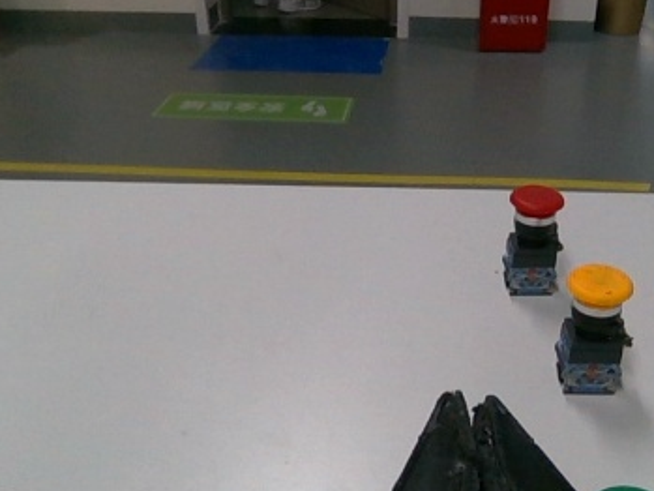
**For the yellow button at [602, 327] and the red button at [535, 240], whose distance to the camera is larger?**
The red button.

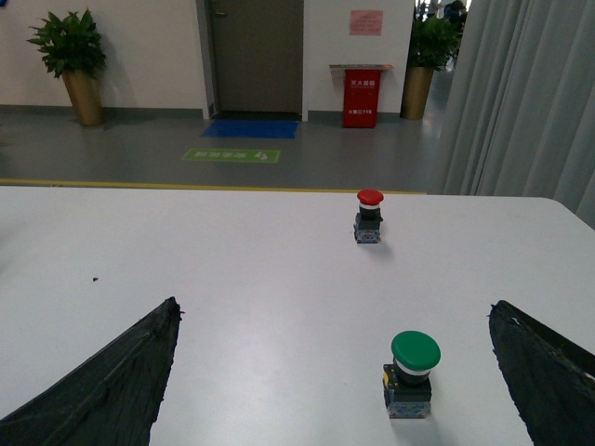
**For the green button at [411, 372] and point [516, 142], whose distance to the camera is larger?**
Point [516, 142].

